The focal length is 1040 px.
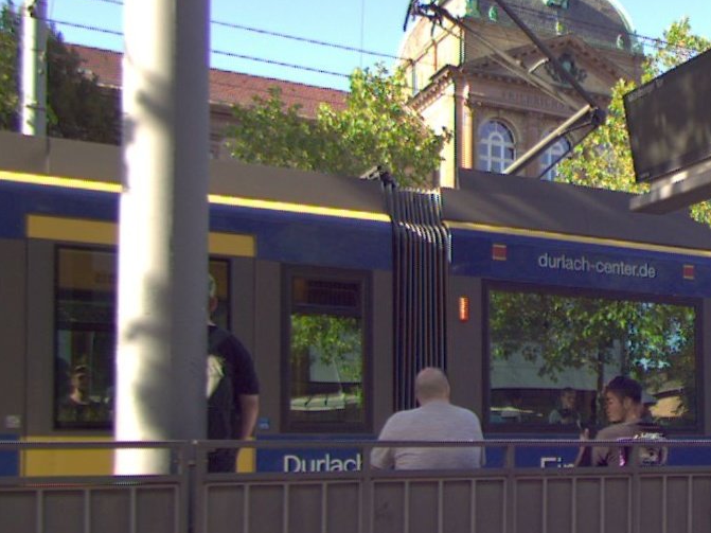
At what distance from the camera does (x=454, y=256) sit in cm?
889

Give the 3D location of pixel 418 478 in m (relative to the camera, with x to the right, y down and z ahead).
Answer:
(0.27, 0.90, 4.62)

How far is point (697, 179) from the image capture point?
271 inches

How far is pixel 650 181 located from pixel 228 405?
3695 millimetres

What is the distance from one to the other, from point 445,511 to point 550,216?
5197 mm

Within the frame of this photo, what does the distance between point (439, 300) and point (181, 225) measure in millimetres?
4446

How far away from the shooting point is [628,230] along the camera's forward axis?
31.9 ft

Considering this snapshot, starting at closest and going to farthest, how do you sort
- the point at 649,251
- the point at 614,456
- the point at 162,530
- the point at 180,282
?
1. the point at 162,530
2. the point at 180,282
3. the point at 614,456
4. the point at 649,251

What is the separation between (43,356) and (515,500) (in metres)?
4.21

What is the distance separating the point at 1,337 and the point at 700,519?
4.92 meters

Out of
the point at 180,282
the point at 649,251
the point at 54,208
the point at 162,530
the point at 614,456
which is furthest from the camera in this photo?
the point at 649,251

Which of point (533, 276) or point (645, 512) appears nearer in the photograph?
point (645, 512)

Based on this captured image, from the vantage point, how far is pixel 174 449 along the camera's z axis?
4428mm

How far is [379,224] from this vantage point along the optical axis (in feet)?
28.7

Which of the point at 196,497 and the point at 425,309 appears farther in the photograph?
the point at 425,309

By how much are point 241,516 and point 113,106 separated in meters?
1.68

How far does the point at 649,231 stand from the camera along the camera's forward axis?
9817mm

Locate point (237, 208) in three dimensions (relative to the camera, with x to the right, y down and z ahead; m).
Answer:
(-0.84, -0.40, 8.37)

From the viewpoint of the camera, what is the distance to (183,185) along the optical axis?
470 centimetres

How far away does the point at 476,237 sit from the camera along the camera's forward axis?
353 inches

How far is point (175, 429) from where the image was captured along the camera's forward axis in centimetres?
458

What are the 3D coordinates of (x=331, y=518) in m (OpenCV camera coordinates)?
(-0.11, 1.03, 4.50)

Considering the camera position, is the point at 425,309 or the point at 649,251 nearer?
the point at 425,309
